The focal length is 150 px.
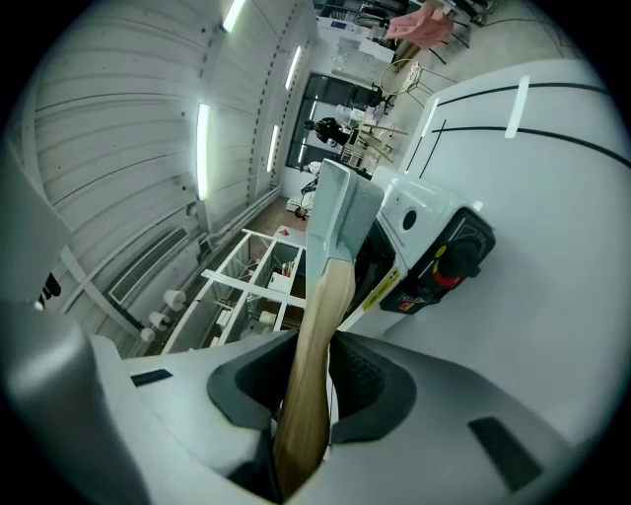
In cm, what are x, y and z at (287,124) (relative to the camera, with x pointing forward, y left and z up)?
(367.9, 88.9, 410.0)

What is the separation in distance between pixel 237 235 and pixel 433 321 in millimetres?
3539

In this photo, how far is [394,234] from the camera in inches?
6.64

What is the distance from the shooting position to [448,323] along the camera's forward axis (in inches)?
5.13

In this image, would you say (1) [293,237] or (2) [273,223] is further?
(2) [273,223]

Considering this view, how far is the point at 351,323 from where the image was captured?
0.216 metres

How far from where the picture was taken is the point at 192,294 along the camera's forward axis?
180.1 centimetres

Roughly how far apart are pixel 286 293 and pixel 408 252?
1597mm

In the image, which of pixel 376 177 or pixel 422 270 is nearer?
pixel 422 270

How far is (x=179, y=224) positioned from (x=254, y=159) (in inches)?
97.37

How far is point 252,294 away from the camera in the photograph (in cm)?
159.4

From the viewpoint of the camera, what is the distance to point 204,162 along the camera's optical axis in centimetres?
142.8

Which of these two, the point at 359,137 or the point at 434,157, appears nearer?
the point at 434,157

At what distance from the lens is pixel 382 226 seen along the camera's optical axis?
0.205 metres

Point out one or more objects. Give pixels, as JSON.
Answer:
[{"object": "light-brown wooden handle", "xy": [320, 336]}]

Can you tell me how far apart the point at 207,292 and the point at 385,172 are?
1.774 m

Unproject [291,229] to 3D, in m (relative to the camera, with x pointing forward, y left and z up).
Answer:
(2.649, 0.449, 0.505)

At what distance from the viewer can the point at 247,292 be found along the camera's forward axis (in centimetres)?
147.2
